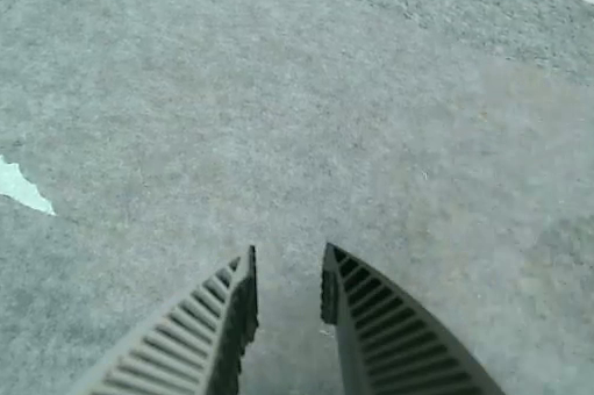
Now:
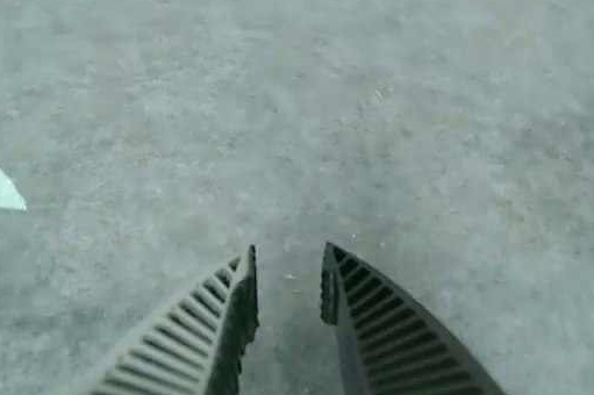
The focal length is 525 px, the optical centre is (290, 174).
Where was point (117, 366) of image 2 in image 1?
on the gripper
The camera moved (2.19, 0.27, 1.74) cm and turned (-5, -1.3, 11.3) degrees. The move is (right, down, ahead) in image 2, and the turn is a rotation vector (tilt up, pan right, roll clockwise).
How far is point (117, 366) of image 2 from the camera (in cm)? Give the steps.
Same point in image 1: it moves with the camera, so can't triangulate
Depth by eye ~ 9.0 cm
